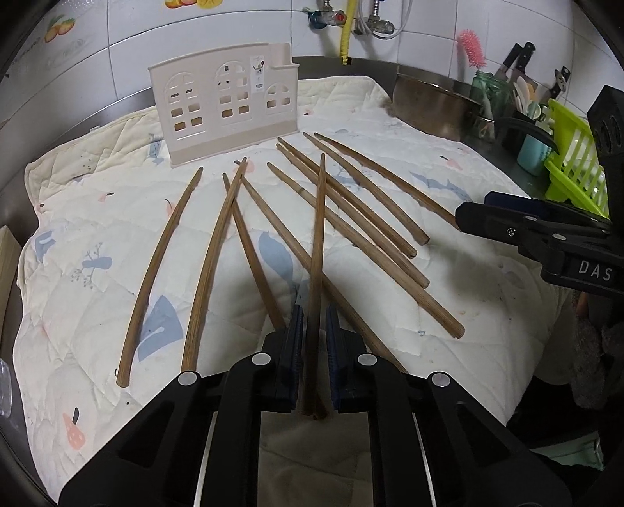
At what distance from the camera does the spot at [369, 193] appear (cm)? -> That's 22.0 centimetres.
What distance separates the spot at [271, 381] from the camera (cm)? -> Its depth is about 6.7 centimetres.
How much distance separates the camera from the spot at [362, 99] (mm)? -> Close to 448 millimetres.
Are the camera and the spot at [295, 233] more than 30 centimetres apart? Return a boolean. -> False
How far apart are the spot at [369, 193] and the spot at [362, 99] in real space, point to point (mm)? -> Close to 368 millimetres.
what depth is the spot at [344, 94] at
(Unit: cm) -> Roughly 42.7 centimetres.
